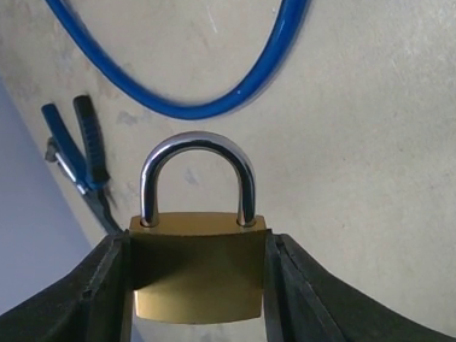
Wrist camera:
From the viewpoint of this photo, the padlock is 13.9 cm away.
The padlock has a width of 3.7 cm.
